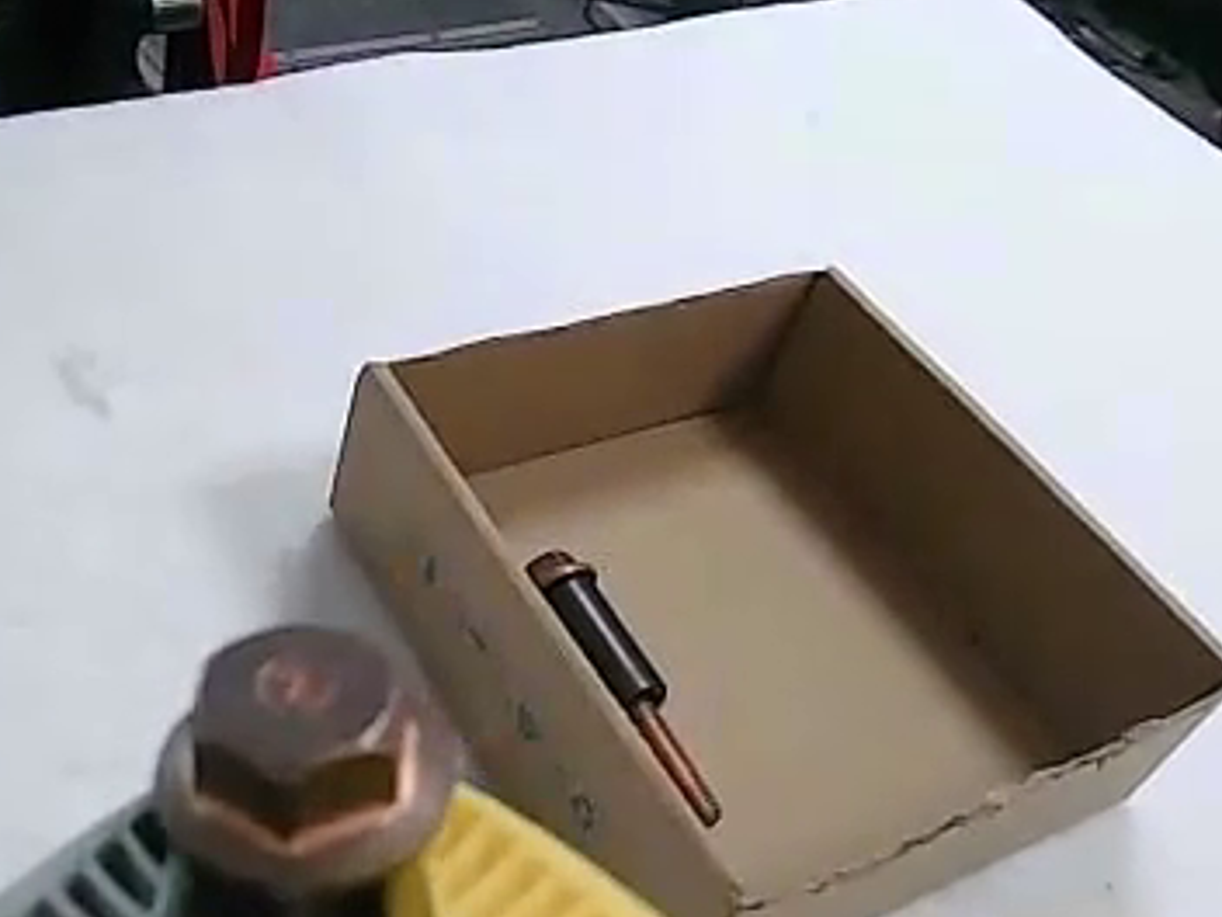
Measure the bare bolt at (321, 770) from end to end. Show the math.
True size ~ 1.9 cm
Edges: (196, 708), (435, 827)
Apparent size = sqrt((435 - 196)**2 + (827 - 708)**2) = 267 px
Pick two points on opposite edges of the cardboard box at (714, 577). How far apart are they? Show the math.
True size ~ 16.5 cm
Edges: (479, 345), (998, 857)
Apparent size = sqrt((998 - 479)**2 + (857 - 345)**2) = 729 px
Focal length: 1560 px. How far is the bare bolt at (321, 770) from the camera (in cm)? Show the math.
Distance from the camera = focal length * true size / apparent size = 1560 * 1.9 / 267 = 11.1 cm
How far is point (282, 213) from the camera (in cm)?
48.5
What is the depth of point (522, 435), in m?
0.412
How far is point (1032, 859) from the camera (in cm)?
36.2
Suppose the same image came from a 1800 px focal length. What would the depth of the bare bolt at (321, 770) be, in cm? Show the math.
Distance from the camera = focal length * true size / apparent size = 1800 * 1.9 / 267 = 12.8 cm
